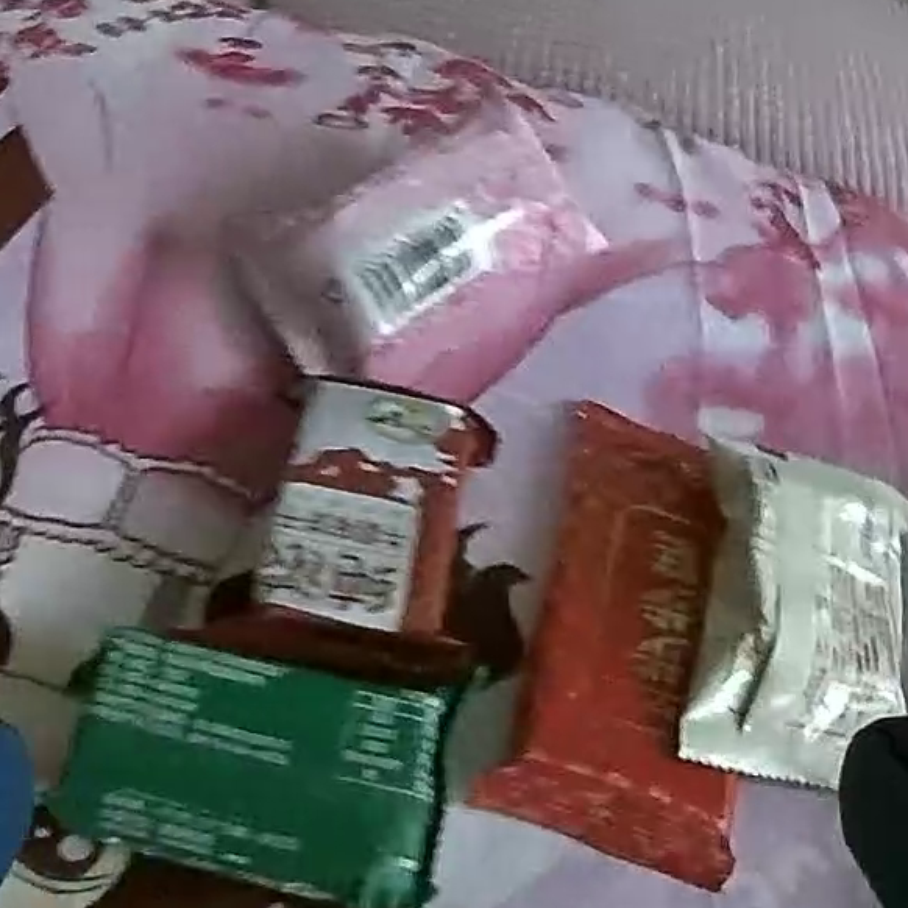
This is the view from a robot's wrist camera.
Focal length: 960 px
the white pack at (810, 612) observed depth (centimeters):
20.7
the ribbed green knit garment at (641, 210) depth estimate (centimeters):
can't see any ribbed green knit garment
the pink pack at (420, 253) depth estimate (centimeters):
24.6
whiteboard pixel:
not visible
